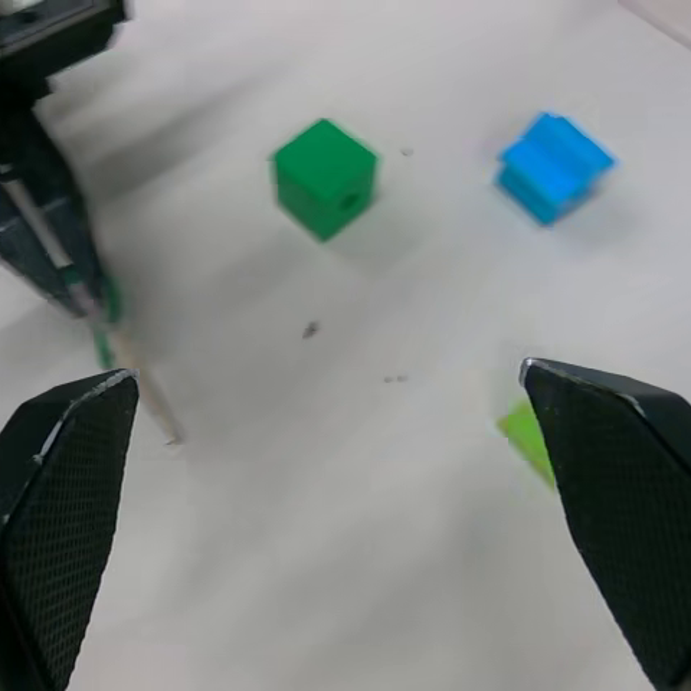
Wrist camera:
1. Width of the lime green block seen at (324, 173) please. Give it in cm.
It measures about 3.8 cm.
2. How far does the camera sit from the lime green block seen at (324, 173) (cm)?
I'd estimate 20.8 cm.
